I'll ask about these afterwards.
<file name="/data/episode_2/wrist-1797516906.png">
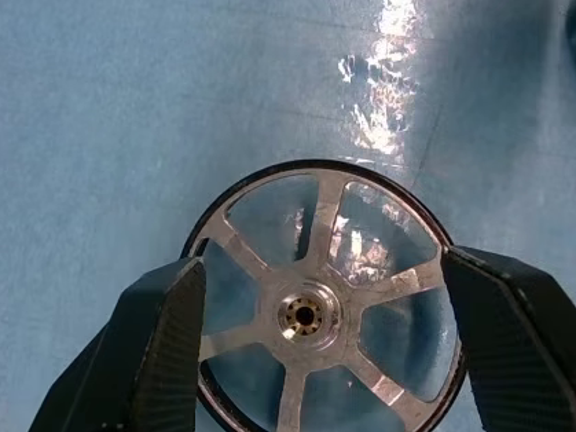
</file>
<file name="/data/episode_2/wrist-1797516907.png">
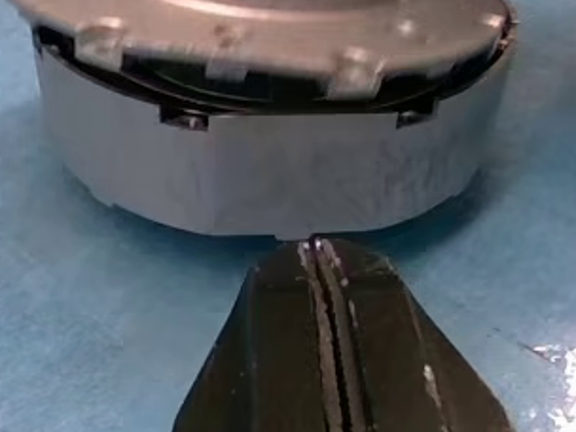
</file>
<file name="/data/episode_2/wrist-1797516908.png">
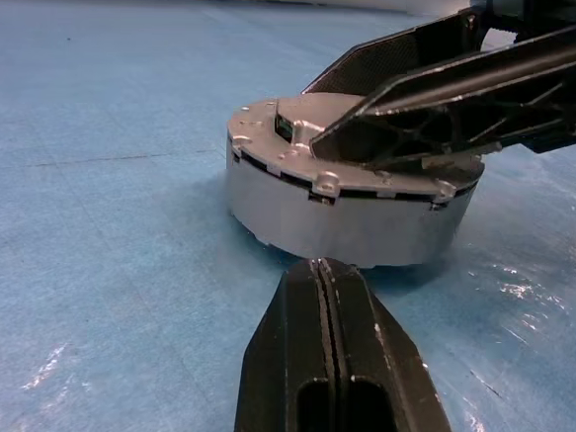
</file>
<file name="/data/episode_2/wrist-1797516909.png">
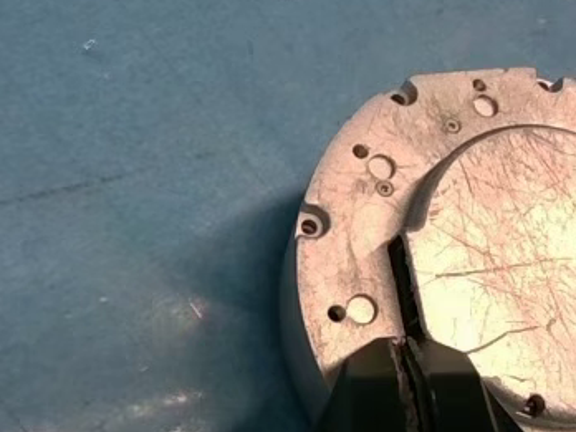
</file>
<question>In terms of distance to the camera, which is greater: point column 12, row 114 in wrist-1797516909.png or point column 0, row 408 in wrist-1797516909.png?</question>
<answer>It would be point column 12, row 114 in wrist-1797516909.png.</answer>
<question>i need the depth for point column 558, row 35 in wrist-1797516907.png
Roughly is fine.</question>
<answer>It's 23 cm away.</answer>
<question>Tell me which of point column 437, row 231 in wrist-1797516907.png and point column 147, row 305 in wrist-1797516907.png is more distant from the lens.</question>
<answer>That would be point column 437, row 231 in wrist-1797516907.png.</answer>
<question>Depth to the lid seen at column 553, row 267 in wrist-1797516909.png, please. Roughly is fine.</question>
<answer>It's roughly 11 cm from the lens.</answer>
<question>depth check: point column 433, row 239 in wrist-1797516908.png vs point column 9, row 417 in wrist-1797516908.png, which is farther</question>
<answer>point column 433, row 239 in wrist-1797516908.png</answer>
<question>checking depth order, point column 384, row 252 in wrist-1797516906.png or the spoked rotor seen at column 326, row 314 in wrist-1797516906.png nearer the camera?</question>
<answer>The spoked rotor seen at column 326, row 314 in wrist-1797516906.png is nearer.</answer>
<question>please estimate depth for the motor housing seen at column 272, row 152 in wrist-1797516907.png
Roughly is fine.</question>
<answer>It's 11 cm away.</answer>
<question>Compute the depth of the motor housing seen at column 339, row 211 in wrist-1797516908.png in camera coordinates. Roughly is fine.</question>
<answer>Looks like 12 cm.</answer>
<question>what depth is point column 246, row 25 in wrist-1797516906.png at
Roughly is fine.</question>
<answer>Roughly 19 cm.</answer>
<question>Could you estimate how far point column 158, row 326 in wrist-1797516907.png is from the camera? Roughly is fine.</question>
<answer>Looks like 13 cm.</answer>
